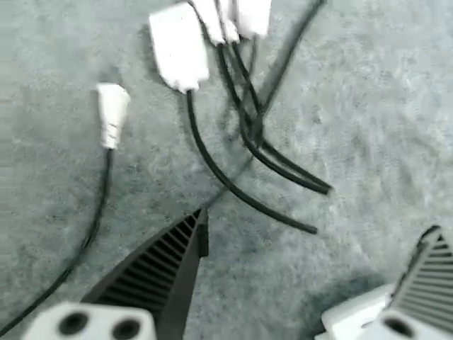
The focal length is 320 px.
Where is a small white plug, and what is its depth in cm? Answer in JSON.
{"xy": [112, 114], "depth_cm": 19.7}
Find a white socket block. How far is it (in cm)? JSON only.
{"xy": [178, 46], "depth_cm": 19.9}
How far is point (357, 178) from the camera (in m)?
0.186
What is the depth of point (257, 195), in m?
0.189
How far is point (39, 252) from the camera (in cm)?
19.2
